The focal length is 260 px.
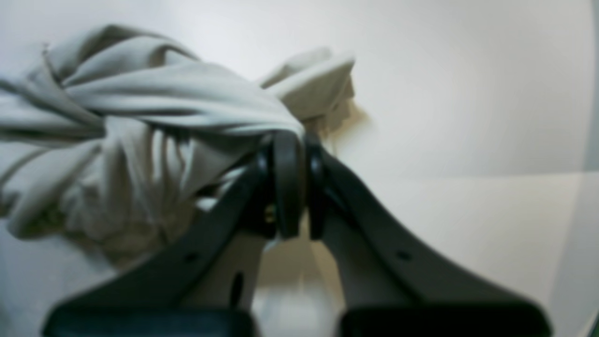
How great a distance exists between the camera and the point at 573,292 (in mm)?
215

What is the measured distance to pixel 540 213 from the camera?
0.705 feet

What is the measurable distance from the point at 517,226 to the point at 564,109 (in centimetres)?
10.9

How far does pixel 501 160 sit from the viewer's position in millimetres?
215

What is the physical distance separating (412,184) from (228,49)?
0.614 feet

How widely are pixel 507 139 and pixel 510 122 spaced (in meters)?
0.01

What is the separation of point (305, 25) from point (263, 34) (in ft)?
0.12

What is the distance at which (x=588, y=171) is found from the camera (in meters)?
0.22

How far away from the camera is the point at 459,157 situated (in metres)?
0.21

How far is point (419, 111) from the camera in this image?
0.21 m

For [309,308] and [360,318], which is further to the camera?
[309,308]

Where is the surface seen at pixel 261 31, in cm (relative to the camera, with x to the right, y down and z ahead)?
(-3.1, -11.2, 21.0)

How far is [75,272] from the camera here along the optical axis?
18.8cm

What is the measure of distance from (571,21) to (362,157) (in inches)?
8.69

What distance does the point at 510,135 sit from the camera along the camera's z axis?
0.21m

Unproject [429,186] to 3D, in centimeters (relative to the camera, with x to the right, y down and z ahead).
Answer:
(10.7, 1.5, 21.3)

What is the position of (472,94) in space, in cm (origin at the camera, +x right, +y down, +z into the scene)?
(14.5, -6.2, 21.5)

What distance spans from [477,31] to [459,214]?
0.510 feet

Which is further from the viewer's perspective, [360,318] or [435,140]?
[435,140]

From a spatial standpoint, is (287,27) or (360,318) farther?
(287,27)

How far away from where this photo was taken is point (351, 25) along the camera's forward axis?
0.21m
